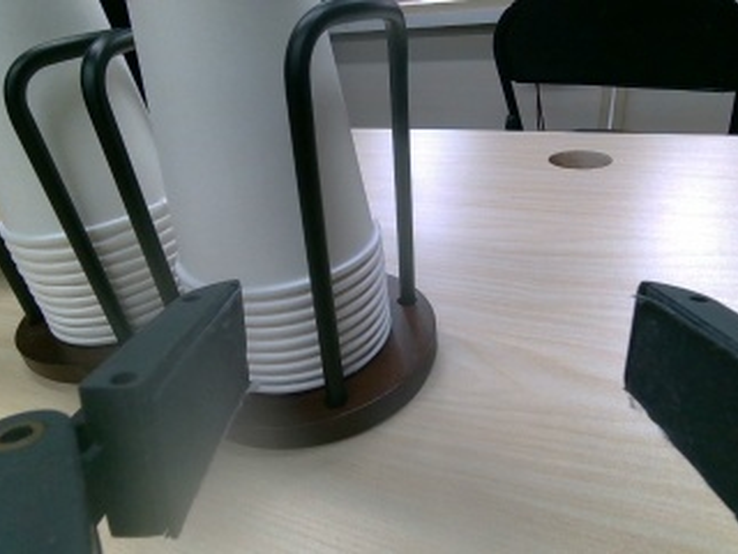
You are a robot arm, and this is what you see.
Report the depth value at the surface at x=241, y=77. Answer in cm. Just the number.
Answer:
13.5
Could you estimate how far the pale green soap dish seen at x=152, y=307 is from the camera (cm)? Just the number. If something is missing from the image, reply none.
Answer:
none
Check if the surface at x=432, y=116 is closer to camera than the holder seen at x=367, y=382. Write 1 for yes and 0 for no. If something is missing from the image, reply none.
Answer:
0
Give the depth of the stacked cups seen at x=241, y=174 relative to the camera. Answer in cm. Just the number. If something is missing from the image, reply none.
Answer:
14.5
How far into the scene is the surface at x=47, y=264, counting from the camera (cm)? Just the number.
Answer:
20.3
